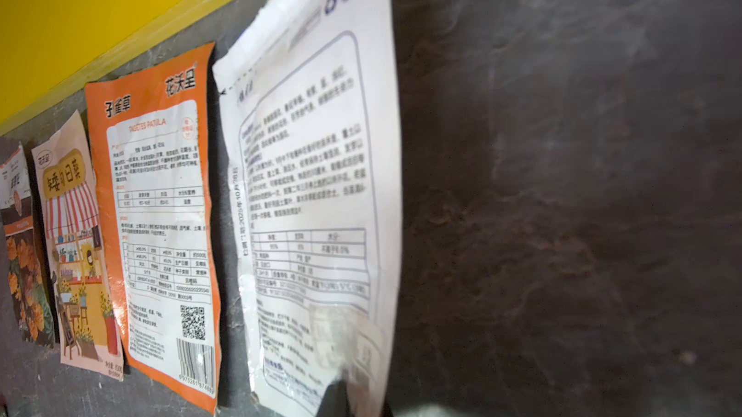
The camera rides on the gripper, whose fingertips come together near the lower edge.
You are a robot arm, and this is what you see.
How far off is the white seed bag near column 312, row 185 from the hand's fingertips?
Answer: 0.065 metres
